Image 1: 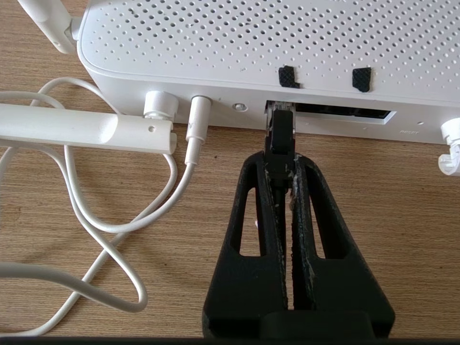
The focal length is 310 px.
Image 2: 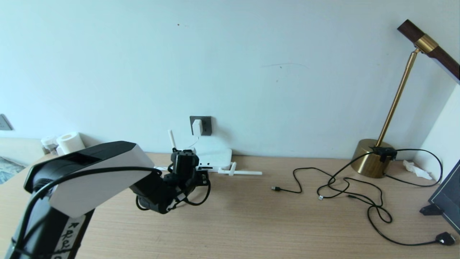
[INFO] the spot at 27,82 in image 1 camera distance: 6.4 inches
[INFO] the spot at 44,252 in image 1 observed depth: 5.3 inches
